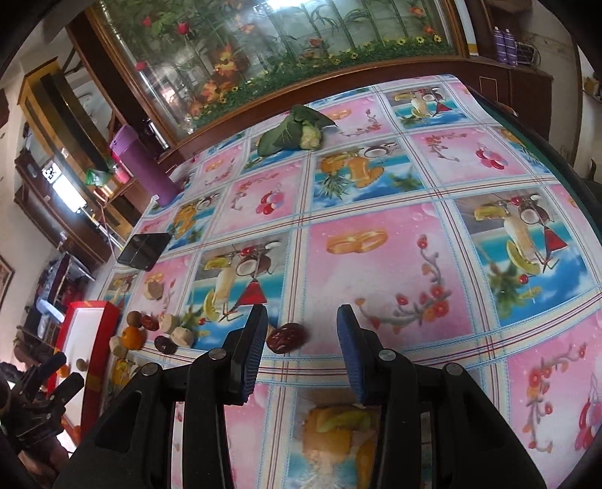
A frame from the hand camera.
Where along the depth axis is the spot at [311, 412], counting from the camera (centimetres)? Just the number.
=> 12.6
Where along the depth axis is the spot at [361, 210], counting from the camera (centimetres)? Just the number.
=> 21.9
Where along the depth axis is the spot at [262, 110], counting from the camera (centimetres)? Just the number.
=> 103.6
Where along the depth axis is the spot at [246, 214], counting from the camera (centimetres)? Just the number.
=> 29.6
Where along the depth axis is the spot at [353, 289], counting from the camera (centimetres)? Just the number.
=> 17.2
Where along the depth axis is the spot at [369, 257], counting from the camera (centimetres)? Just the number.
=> 18.4
